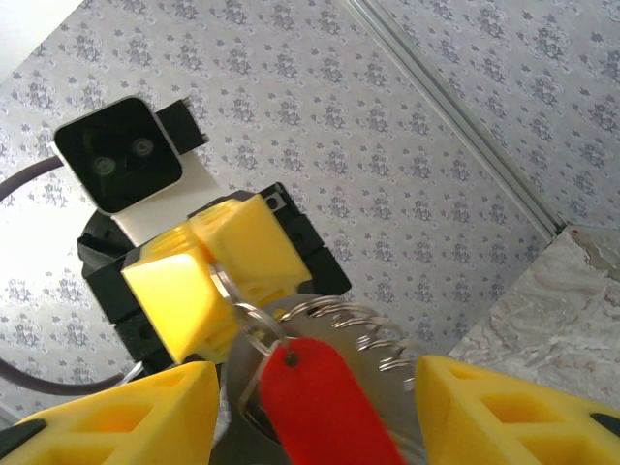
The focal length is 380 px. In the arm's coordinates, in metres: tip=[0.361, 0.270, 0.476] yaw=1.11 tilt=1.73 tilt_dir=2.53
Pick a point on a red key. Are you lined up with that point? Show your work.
Red key: pixel (325, 407)
Going straight down, the gripper lands at: (315, 376)
Offset right in the image ≈ -0.002 m
Offset up in the image ≈ -0.004 m
Image right, in the arm's axes = (cos(yaw), sin(yaw)) = (cos(1.11), sin(1.11)) = (0.445, 0.896)
Image up, in the arm's axes = (-sin(yaw), cos(yaw)) = (-0.896, 0.445)
Move = offset right · image right + offset up · image up = -0.002 · (0.445, 0.896) + (-0.004) · (-0.896, 0.445) = (0.003, -0.004) m
New position = tip + move = (0.361, 0.270) + (0.003, -0.004) = (0.364, 0.266) m
Distance to move = √(0.003² + (-0.004)²) = 0.005 m
Lined up (within 0.02 m)? 0.005 < 0.02, so yes
